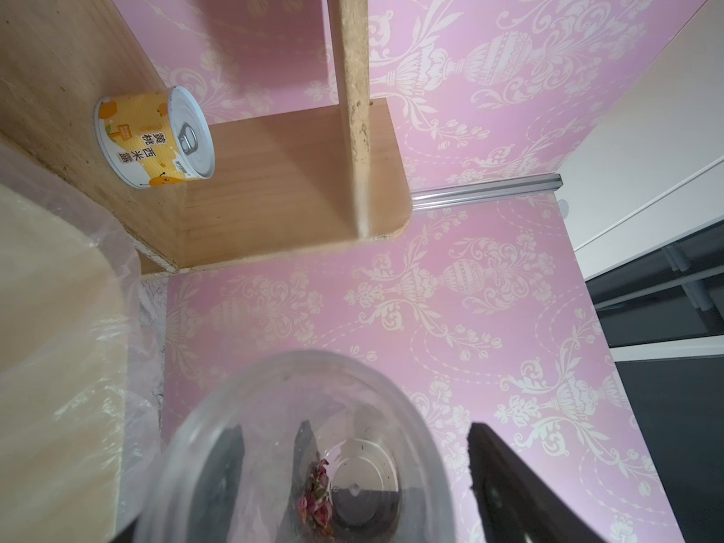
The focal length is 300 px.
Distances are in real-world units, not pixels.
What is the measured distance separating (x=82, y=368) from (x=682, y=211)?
7.464 ft

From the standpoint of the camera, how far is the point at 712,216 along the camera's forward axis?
4.762 ft

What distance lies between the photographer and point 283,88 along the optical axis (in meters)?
0.439

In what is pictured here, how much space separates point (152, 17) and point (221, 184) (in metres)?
0.178

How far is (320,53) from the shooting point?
40.0 centimetres

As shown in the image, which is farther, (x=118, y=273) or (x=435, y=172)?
(x=435, y=172)

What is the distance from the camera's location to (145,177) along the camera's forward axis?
26.4cm

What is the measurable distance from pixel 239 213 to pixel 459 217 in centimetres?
57.4

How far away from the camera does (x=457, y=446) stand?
2.071 ft

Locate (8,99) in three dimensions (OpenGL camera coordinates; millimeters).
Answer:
(-210, 96, -175)

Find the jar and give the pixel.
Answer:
(301, 400)

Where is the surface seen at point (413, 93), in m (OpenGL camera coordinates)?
(0.082, 0.265, -0.484)

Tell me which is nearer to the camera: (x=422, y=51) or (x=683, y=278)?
(x=422, y=51)

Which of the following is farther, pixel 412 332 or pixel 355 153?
pixel 412 332

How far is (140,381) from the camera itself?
18.1 centimetres

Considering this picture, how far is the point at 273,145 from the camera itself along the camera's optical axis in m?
0.390

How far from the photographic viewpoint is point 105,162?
243 mm

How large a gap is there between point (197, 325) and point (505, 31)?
30.45 inches
